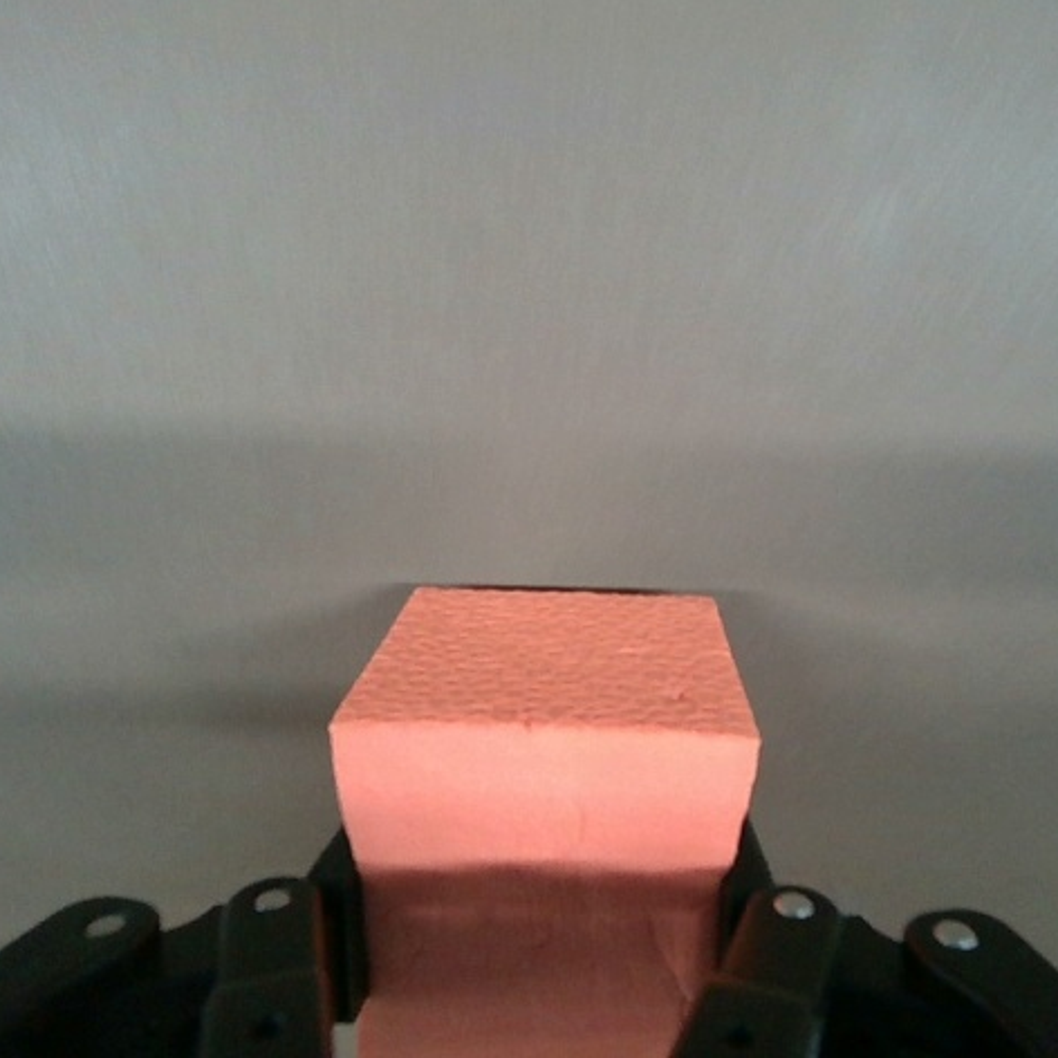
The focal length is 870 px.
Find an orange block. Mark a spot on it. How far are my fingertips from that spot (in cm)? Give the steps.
Where the fingertips would meet: at (555, 858), depth ~ 16.4 cm
Orange block: at (545, 749), depth ~ 12.3 cm
Forward = object depth - fingertip depth = 12.3 - 16.4 = -4.1 cm
Right of the fingertips ~ 0.1 cm
Down from the fingertips ~ -3.1 cm
Straight-line distance = sqrt(forward**2 + right**2 + down**2) = sqrt((-4.1)**2 + 0.1**2 + (-3.1)**2) = 5.1 cm
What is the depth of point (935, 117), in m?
0.167
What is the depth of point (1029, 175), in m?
0.170
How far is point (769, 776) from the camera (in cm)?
19.2
